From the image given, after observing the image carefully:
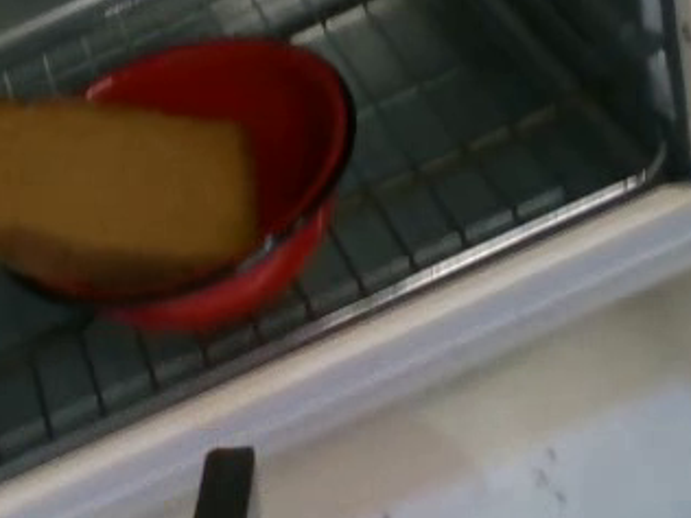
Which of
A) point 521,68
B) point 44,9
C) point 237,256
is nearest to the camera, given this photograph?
point 237,256

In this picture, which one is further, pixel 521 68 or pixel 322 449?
pixel 521 68

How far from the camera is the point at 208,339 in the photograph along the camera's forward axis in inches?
21.36

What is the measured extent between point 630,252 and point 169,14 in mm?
326

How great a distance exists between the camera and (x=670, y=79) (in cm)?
52.0

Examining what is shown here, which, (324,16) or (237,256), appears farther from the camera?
(324,16)

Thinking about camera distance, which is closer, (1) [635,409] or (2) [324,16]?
(1) [635,409]

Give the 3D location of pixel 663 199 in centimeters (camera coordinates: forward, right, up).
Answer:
(53.5, 12.7, 2.4)

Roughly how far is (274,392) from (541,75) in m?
0.217

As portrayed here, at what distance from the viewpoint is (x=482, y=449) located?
53.6 centimetres

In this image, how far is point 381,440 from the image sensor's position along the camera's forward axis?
1.809ft

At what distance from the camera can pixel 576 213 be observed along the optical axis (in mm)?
540

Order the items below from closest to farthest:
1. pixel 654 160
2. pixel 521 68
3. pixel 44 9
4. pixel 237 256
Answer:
pixel 237 256
pixel 654 160
pixel 521 68
pixel 44 9

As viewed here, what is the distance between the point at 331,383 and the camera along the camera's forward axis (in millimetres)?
513

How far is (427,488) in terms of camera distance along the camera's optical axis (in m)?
0.530

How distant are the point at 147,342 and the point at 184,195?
0.070 meters

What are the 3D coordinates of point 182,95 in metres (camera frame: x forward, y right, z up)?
(0.583, -0.072, 0.073)

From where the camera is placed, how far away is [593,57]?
0.590 metres

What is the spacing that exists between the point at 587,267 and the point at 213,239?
14.7cm

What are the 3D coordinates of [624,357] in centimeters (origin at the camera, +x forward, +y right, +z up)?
(54.7, 11.4, -4.0)

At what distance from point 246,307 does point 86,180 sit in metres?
0.083

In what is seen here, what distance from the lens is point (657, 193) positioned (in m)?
0.540

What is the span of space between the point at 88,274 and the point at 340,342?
10.3 cm
